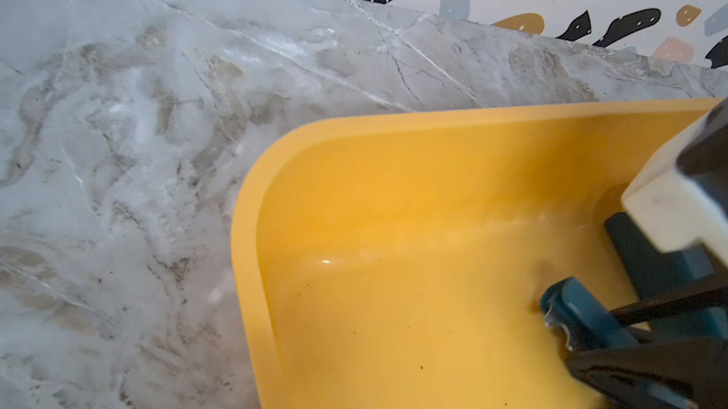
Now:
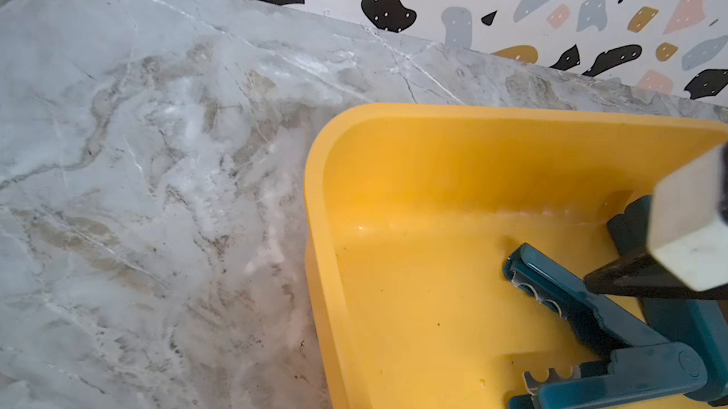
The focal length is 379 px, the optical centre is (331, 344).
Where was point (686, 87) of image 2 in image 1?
[708, 55]
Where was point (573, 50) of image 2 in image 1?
[584, 17]
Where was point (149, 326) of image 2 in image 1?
[94, 374]
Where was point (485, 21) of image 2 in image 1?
out of view
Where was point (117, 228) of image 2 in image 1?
[53, 256]
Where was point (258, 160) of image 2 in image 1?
[223, 164]
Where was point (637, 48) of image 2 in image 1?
[656, 12]
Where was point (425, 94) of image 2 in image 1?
[417, 76]
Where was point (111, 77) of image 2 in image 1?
[43, 71]
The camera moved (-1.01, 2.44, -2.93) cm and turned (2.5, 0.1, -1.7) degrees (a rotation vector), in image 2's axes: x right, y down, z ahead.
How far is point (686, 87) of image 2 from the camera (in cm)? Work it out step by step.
In image 1: (708, 55)
Lens distortion: small, but non-square pixels can throw off triangulation
Depth ~ 43.4 cm
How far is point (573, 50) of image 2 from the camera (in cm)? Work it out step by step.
In image 1: (584, 17)
Lens distortion: small, but non-square pixels can throw off triangulation
Depth ~ 37.1 cm
